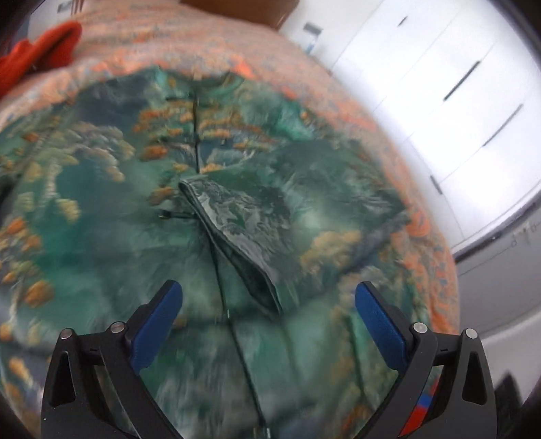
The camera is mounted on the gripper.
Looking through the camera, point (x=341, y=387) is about 0.135 metres away.
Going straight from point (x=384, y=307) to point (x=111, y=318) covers 0.164 metres.
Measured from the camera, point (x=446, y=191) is 1.034 metres away.
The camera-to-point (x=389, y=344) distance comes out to 0.068 metres.
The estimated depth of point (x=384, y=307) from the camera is 0.083 metres.
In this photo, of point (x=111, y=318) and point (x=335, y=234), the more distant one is point (x=335, y=234).
